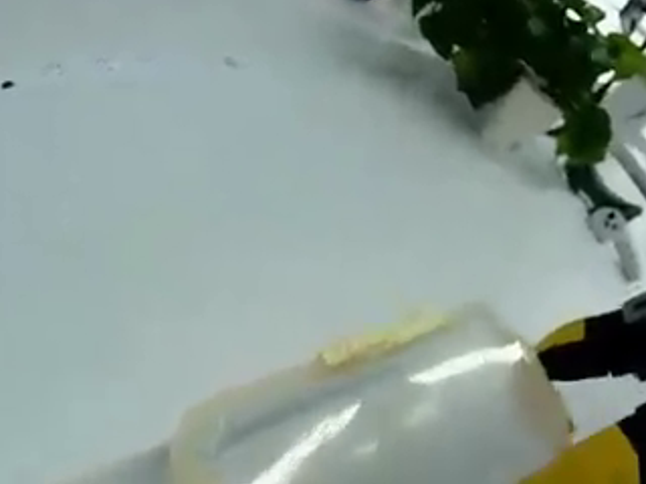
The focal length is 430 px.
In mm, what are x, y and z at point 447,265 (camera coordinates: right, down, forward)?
(98, 16, 331)

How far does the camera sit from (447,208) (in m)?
0.39

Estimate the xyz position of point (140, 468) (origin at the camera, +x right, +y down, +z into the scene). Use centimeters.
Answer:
(-7.6, 9.0, 14.6)

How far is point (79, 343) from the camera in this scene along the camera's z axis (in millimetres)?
168

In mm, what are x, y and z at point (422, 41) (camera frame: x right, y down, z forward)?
(201, -423, 799)

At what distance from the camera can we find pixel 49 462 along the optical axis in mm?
129

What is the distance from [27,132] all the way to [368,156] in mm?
275

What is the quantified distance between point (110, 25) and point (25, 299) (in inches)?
12.63

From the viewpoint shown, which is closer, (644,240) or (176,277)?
(176,277)

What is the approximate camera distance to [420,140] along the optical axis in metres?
0.46

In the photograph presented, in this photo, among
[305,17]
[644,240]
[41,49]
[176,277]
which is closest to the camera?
[176,277]

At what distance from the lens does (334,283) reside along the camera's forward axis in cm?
26.2

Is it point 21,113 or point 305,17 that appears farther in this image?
point 305,17

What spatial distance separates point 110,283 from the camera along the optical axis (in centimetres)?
19.4

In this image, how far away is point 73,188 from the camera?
0.22 m

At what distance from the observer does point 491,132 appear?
533 millimetres

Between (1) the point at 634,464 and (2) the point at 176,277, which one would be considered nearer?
(1) the point at 634,464

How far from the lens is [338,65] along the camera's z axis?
492mm

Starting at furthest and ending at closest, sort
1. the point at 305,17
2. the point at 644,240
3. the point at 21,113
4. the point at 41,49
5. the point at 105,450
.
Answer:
the point at 644,240 > the point at 305,17 > the point at 41,49 > the point at 21,113 > the point at 105,450

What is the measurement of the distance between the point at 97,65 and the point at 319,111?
0.667 ft

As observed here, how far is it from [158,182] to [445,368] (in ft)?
0.67

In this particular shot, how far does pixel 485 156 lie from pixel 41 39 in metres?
0.52

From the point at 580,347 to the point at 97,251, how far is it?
25.2cm
